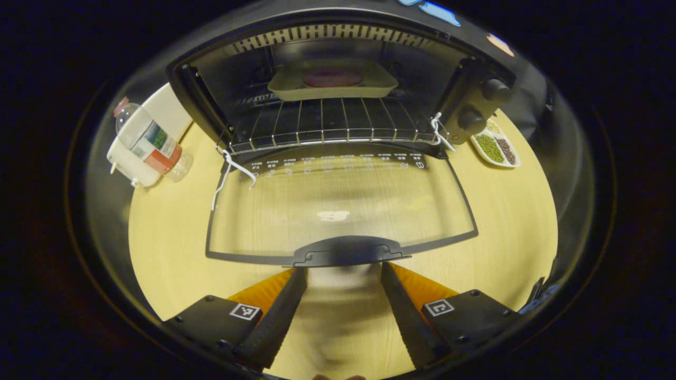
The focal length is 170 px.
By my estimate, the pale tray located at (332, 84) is 17.2 cm from the camera.
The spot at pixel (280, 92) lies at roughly 13.9 cm from the camera.
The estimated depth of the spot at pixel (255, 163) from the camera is 19.8 cm.
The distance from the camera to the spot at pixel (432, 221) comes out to 16.9 cm.
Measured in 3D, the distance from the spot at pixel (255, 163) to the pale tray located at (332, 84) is 15.4 cm.
